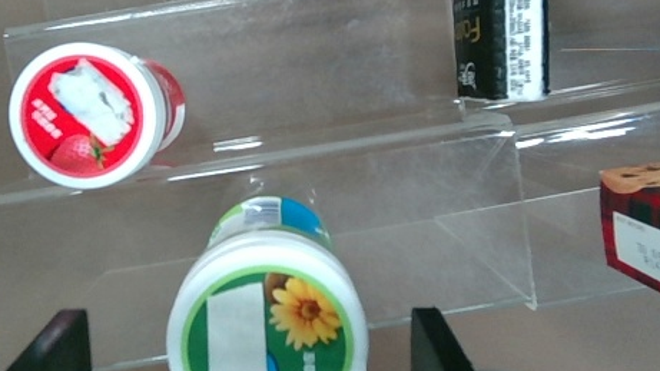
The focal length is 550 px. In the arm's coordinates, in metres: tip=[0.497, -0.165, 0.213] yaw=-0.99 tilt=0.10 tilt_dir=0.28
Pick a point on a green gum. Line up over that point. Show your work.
Green gum: at (268, 340)
Where the gripper would land: (252, 314)
Error right in the image ≈ 0.005 m
Error up in the image ≈ -0.002 m
Image right, in the arm's axes = (cos(yaw), sin(yaw)) = (cos(-0.99), sin(-0.99)) = (0.549, -0.836)
Image up, in the arm's axes = (-sin(yaw), cos(yaw)) = (0.836, 0.549)
Move = error right · image right + error up · image up = 0.005 · (0.549, -0.836) + (-0.002) · (0.836, 0.549) = (0.001, -0.005) m
Target = tip + move = (0.497, -0.165) + (0.001, -0.005) = (0.498, -0.170) m
Length of the move = √(0.001² + (-0.005)²) = 0.005 m
Lined up already (within 0.02 m)? 0.005 < 0.02, so yes
